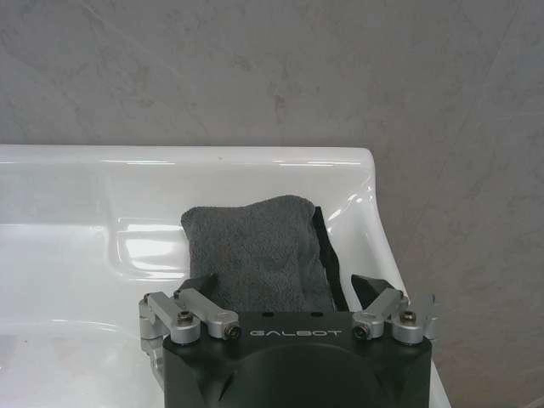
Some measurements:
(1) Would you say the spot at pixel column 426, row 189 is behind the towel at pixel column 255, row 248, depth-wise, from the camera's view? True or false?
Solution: true
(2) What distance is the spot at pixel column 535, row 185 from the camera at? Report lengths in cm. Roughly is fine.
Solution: That's 33 cm.
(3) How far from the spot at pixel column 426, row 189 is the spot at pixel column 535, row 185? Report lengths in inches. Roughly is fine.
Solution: approx 4 in
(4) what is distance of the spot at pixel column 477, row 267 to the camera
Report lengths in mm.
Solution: Depth: 414 mm.
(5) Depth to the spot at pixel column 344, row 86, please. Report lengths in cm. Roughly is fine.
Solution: 25 cm or so.
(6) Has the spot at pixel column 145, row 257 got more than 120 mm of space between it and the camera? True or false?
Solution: true
